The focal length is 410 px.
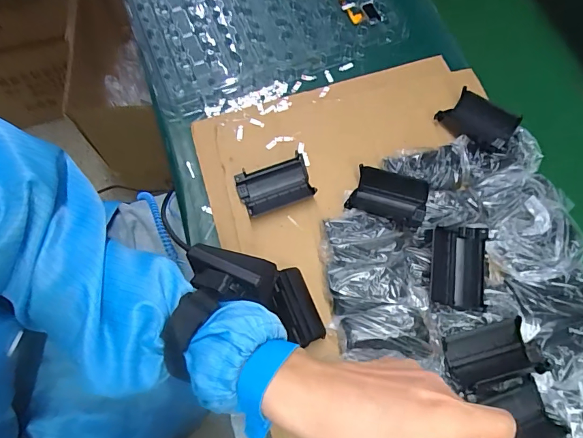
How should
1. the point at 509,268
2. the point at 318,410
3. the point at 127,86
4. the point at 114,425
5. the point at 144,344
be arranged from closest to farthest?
the point at 318,410
the point at 144,344
the point at 509,268
the point at 114,425
the point at 127,86

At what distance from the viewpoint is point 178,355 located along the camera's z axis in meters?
0.283

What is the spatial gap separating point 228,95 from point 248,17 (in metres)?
0.117

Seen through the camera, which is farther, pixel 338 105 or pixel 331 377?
pixel 338 105

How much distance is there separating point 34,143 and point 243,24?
288mm

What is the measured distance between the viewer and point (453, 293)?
13.95 inches

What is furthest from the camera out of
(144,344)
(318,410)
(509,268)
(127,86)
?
(127,86)

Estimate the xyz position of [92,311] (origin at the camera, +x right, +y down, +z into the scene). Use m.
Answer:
(-0.139, 0.065, 0.286)

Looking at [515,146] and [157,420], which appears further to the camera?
[157,420]

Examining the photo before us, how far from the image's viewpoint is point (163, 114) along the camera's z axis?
1.485 feet

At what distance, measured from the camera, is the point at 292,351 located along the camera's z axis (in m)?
0.279

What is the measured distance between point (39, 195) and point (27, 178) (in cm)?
1.5

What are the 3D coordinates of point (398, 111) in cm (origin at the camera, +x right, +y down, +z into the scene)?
(11.9, -11.9, 45.3)

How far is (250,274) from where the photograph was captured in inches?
12.26

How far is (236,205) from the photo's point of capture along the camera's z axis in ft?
1.367

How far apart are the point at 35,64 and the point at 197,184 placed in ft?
3.088

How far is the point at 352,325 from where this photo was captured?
0.346 meters

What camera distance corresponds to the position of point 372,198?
0.398 metres

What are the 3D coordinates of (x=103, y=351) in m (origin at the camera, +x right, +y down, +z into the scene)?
(-0.131, 0.092, 0.285)

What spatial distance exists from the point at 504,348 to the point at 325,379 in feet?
0.573

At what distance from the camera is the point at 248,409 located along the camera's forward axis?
27.1 centimetres

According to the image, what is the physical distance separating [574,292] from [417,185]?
6.38 inches

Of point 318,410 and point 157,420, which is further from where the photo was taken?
point 157,420
